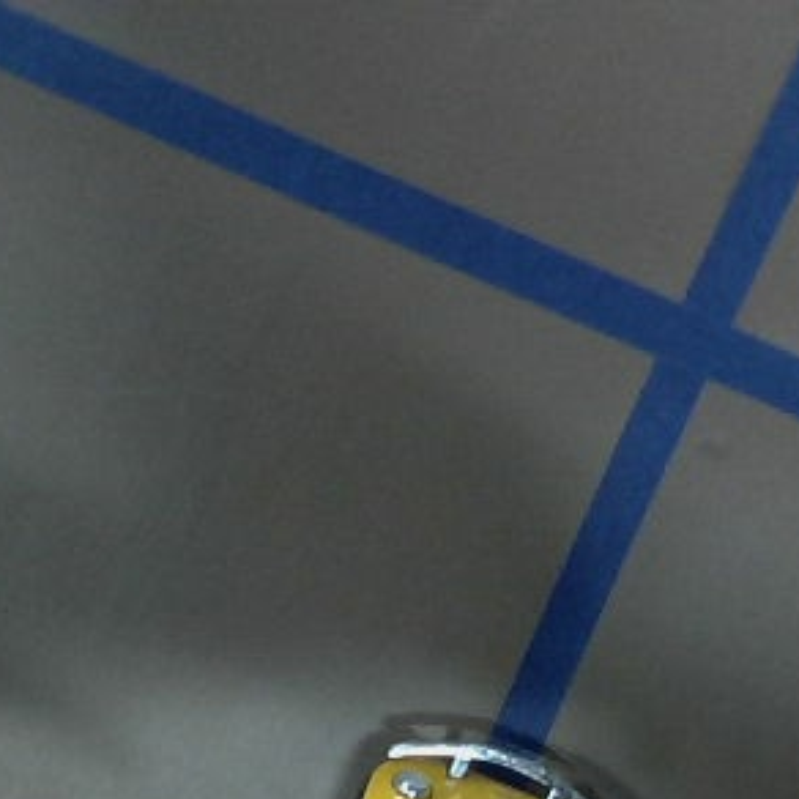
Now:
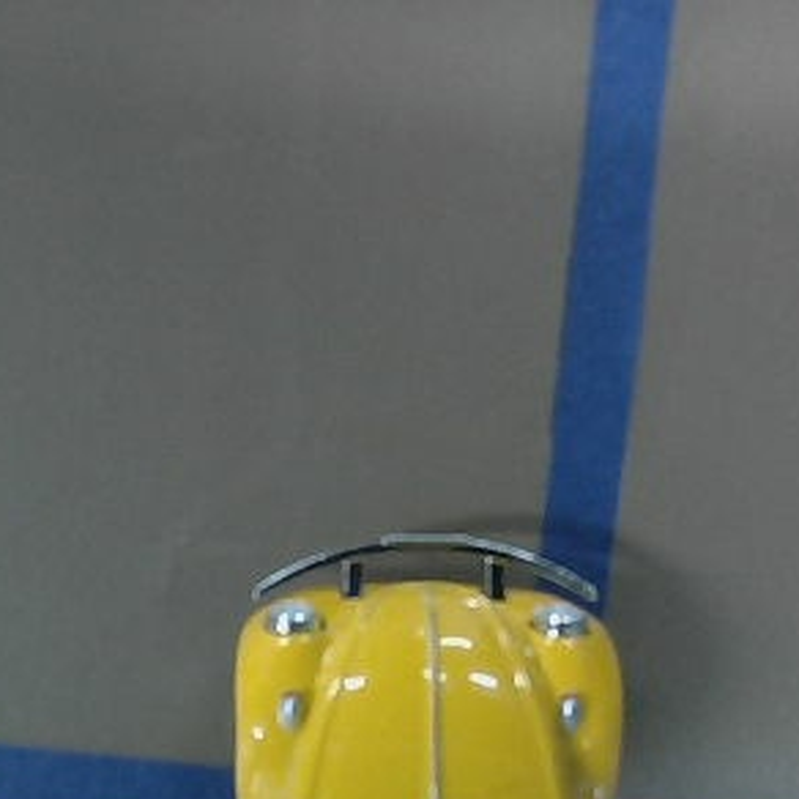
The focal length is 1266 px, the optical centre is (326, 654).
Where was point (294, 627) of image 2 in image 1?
moved
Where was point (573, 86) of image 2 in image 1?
out of view
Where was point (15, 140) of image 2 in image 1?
out of view
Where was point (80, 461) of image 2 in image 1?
out of view
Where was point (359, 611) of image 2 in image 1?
moved
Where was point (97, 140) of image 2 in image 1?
out of view
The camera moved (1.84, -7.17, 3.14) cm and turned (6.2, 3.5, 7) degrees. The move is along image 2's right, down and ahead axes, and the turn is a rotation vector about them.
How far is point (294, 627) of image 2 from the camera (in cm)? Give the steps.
Same point in image 1: it moved, so can't triangulate
Estimated depth ~ 15.6 cm
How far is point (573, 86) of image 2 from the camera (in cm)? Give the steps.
Same point in image 1: out of view, so can't triangulate
Estimated depth ~ 17.3 cm
